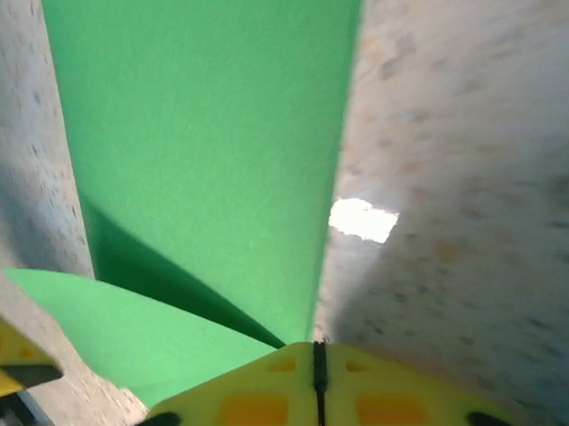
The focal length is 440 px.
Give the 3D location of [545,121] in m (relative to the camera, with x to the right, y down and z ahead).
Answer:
(0.033, -0.011, 0.052)

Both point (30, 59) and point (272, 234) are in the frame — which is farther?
point (30, 59)

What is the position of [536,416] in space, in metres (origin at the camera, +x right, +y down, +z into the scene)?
(0.041, 0.033, 0.068)

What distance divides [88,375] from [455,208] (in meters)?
0.234

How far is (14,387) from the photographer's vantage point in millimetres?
206

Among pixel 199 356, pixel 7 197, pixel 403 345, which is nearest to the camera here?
pixel 403 345

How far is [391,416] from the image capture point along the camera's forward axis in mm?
72

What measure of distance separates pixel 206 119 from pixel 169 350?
0.278ft

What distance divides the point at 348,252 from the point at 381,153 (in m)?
0.022

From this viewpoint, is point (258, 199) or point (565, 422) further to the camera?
point (258, 199)

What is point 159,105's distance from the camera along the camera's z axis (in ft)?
0.345

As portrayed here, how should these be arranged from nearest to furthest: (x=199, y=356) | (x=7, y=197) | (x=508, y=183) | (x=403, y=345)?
(x=508, y=183) < (x=403, y=345) < (x=199, y=356) < (x=7, y=197)

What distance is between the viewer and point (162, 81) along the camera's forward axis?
0.101 meters

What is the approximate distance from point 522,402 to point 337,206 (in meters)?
0.045

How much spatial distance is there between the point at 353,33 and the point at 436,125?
0.063ft

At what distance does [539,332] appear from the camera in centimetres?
6.3

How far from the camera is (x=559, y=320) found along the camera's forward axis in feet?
0.198

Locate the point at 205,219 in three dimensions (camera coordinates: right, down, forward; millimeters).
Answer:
(-19, 2, 109)

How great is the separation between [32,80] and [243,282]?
4.24 inches

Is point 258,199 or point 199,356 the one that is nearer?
point 258,199

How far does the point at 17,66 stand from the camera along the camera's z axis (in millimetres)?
158

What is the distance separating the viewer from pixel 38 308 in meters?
0.261

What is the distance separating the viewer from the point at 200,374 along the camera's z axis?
14.1 centimetres
